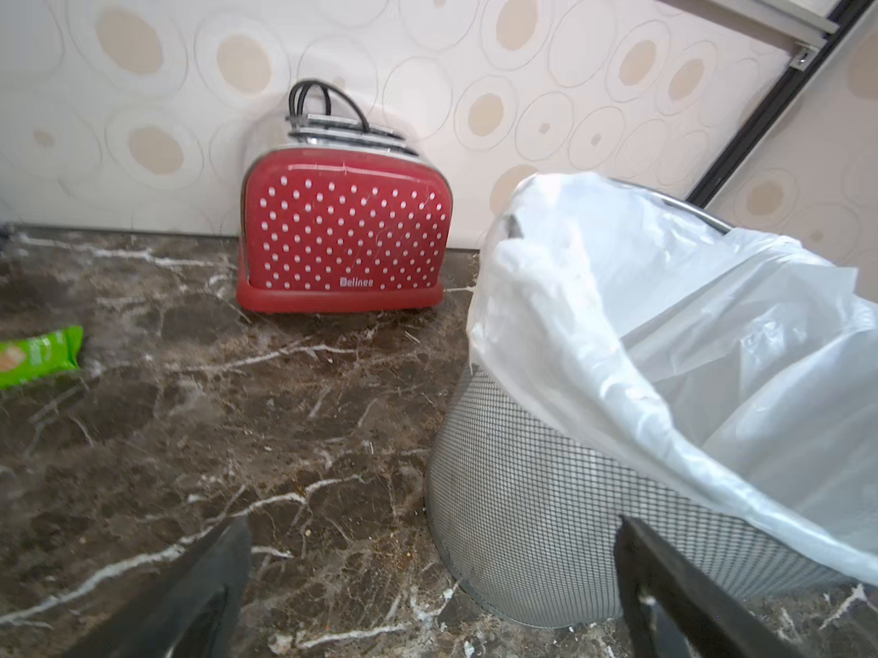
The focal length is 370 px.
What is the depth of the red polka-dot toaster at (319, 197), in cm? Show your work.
True size ~ 23.5 cm
Opposite edges: (242, 193), (451, 204)
Size in the image = sqrt((451 - 242)**2 + (204 - 193)**2) = 209 px
Depth = focal length * true size / size in the image = 370 * 23.5 / 209 = 41.6 cm
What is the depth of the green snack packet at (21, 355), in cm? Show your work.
True size ~ 4.0 cm
Opposite edges: (17, 341), (28, 380)
Size in the image = sqrt((28 - 17)**2 + (380 - 341)**2) = 41 px
Depth = focal length * true size / size in the image = 370 * 4.0 / 41 = 36.1 cm
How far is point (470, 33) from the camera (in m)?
0.49
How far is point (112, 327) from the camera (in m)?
0.41
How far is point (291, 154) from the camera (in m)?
0.38
